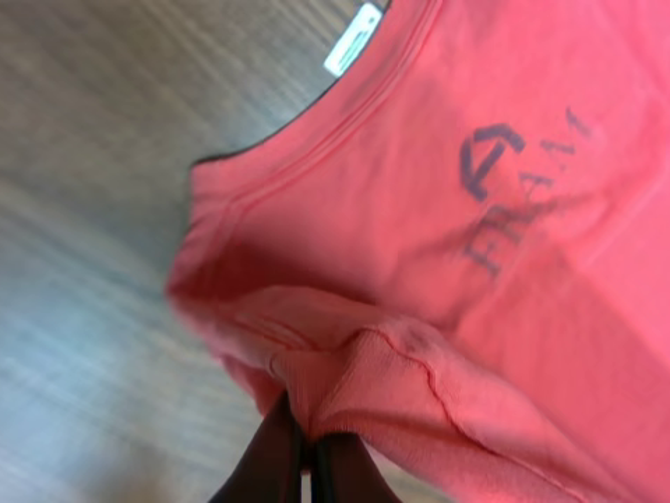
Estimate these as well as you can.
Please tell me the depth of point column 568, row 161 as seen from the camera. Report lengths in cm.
25 cm

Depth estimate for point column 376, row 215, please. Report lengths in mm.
227 mm

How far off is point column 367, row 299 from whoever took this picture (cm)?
24 cm

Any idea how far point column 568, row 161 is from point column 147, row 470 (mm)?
275 mm

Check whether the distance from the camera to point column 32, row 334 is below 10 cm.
No

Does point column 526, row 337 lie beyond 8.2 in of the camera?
Yes

